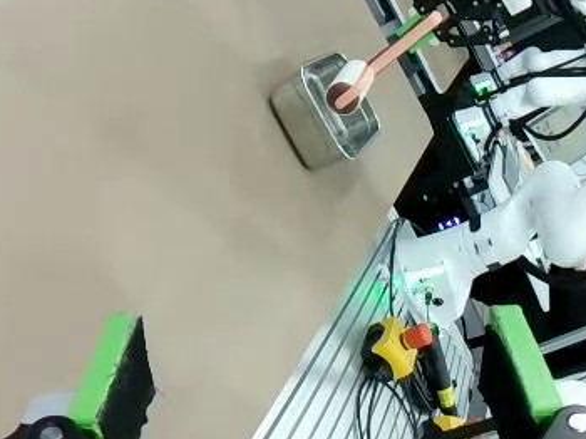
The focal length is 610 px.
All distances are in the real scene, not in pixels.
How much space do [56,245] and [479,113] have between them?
6.833 feet

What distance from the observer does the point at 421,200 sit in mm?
2329

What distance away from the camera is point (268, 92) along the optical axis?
0.711 metres

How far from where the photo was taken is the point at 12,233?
1.153ft

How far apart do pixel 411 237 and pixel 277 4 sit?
649 mm

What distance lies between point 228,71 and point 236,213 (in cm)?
17.9

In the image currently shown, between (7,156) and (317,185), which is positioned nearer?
(7,156)

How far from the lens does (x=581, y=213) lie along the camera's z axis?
3.326 feet

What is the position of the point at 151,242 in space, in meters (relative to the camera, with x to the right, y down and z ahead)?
(-0.108, 0.018, 0.458)

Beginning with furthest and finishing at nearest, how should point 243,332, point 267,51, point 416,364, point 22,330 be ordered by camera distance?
point 416,364 > point 267,51 > point 243,332 > point 22,330

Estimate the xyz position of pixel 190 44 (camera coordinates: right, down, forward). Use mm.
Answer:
(-107, -178, 600)

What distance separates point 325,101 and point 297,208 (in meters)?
0.140

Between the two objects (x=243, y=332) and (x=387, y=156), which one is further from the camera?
(x=387, y=156)

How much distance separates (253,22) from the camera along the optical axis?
74.8 cm

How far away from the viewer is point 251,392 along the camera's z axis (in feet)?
1.598

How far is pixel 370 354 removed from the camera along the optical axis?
3.156 ft

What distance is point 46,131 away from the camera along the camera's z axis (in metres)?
0.403

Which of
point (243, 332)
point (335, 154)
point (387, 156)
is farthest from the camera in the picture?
point (387, 156)

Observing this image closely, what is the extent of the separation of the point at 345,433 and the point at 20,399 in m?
0.611

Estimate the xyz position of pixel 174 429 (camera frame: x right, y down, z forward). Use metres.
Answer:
(-0.082, 0.148, 0.405)

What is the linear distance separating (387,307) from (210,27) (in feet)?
2.133

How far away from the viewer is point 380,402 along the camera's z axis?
0.954 metres
